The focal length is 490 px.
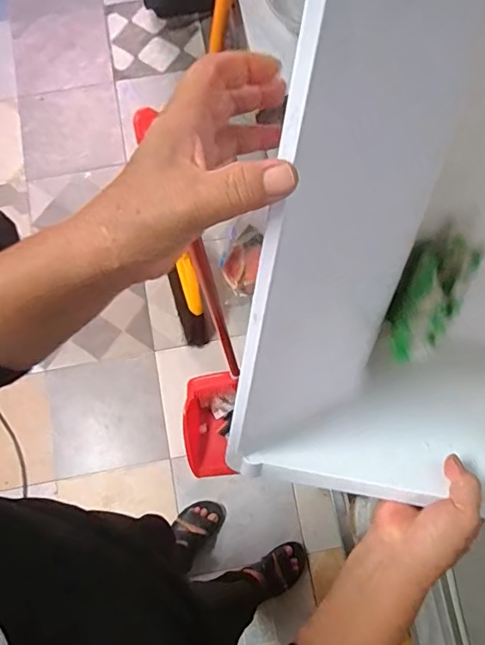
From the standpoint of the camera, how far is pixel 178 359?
1.360m

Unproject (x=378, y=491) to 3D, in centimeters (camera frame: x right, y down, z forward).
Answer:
(10.8, 13.6, 36.3)

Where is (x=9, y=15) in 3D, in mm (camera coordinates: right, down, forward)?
(-760, -979, 1905)

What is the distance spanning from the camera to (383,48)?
1.212 ft

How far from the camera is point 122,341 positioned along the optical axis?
1.393m

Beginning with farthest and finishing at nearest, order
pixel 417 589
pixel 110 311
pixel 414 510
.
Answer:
1. pixel 110 311
2. pixel 414 510
3. pixel 417 589

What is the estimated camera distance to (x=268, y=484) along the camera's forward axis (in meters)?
1.227

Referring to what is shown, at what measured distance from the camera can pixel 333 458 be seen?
1.243 ft

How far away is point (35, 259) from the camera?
281 mm

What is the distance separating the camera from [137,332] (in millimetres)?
1398

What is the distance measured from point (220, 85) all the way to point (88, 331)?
1.196m

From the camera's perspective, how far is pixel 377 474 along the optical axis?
37.1cm

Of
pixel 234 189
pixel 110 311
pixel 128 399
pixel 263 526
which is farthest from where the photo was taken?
pixel 110 311

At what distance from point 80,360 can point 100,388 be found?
0.101 m

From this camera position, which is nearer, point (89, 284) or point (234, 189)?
point (234, 189)

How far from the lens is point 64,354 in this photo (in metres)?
1.395

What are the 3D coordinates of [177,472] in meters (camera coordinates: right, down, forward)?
(-0.166, 0.402, 1.241)

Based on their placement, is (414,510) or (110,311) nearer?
(414,510)

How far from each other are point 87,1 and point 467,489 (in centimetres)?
195.2

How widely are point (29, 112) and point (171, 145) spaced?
168.7 centimetres

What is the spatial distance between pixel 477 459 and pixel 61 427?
1146mm

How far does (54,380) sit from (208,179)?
123.7cm

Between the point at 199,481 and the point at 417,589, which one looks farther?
the point at 199,481
